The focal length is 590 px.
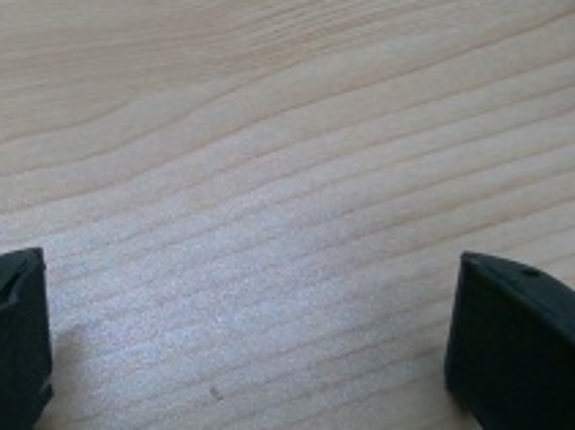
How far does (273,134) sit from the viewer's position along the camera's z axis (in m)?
0.135

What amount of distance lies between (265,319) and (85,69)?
75mm

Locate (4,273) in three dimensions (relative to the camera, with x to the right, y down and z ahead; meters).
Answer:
(-0.039, 0.008, 0.076)

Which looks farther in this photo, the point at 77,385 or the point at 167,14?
the point at 167,14

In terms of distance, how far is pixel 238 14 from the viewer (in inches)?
6.11

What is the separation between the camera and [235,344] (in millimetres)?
107

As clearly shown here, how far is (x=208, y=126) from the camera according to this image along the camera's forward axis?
13.4 centimetres

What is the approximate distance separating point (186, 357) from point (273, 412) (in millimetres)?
18

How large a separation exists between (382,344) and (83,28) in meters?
0.104

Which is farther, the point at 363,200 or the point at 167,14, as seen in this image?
the point at 167,14

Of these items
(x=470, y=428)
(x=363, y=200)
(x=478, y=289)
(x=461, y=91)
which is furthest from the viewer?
(x=461, y=91)

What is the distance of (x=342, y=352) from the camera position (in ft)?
0.359

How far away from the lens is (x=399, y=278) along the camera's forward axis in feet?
0.393

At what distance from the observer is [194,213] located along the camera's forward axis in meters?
0.121

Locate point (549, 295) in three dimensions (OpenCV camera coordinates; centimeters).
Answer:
(3.1, 1.0, 7.6)

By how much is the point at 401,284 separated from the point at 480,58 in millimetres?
69

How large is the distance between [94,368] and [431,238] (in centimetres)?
7.2

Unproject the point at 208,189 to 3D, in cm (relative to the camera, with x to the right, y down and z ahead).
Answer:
(-1.7, -0.5, 12.5)

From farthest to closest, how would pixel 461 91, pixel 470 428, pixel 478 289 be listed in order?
pixel 461 91
pixel 470 428
pixel 478 289

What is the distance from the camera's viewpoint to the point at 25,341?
7.6 centimetres

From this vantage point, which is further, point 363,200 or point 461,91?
point 461,91

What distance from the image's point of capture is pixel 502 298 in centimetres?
7.8

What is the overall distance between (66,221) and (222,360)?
0.043 m
